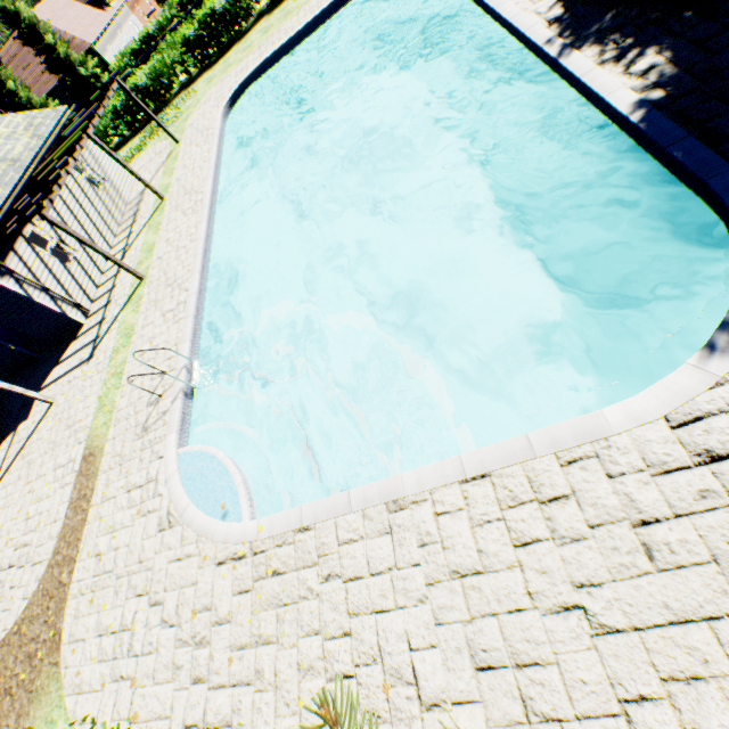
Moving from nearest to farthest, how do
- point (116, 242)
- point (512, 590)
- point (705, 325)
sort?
point (512, 590) < point (705, 325) < point (116, 242)

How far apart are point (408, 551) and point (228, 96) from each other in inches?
804

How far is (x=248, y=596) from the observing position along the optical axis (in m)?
5.30

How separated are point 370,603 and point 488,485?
202cm

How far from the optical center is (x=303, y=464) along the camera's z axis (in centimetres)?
683

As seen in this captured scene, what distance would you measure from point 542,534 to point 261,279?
12125 mm

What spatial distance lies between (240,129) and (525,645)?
826 inches

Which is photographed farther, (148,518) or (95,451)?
(95,451)

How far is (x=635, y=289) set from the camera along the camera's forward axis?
647 centimetres

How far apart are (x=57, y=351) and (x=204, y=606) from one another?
12.8 m

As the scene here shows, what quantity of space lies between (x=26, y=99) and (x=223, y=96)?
34679mm

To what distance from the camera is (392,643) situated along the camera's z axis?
13.6ft

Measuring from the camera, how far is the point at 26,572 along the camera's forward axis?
27.4 ft

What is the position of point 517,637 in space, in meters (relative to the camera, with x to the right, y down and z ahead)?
(1.53, 2.72, 3.63)

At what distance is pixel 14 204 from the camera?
12.4 metres

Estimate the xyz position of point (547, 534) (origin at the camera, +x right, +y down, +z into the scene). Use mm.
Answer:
(1940, 1807, 3867)

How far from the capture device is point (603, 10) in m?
6.93

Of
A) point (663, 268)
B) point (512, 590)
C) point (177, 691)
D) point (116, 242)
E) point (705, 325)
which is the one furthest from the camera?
point (116, 242)

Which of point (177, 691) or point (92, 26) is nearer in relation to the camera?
point (177, 691)

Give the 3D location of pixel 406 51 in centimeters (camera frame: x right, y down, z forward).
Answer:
(191, -1435, 1673)

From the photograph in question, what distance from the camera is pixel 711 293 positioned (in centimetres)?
533

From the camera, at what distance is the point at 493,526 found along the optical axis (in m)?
4.14

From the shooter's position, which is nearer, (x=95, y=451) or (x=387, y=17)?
(x=95, y=451)
